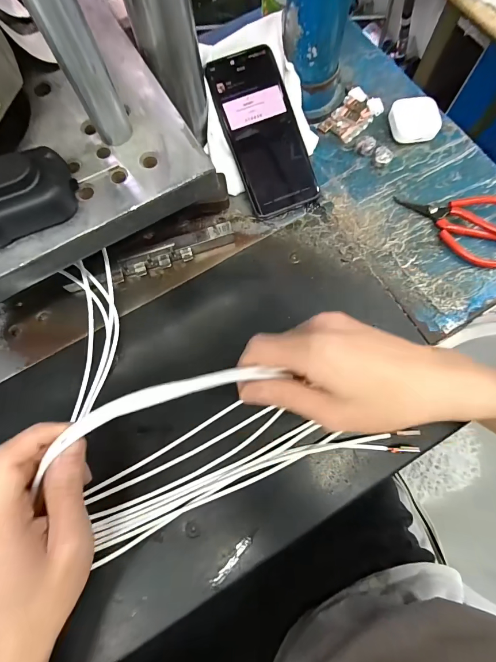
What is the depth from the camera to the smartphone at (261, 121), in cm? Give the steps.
Edges: (234, 53), (288, 211)
True size parallel to the image plane: about 17.4 cm
Size in the image = sqrt((288 - 234)^2 + (211 - 53)^2) = 167 px
Focal length: about 330 px
Distance = focal length * true size / size in the image = 330 * 17.4 / 167 = 34.4 cm
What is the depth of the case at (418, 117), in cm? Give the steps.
Edges: (388, 120), (442, 120)
True size parallel to the image plane: about 6.0 cm
Size in the image = 442 - 388 = 54 px
Distance = focal length * true size / size in the image = 330 * 6.0 / 54 = 36.7 cm
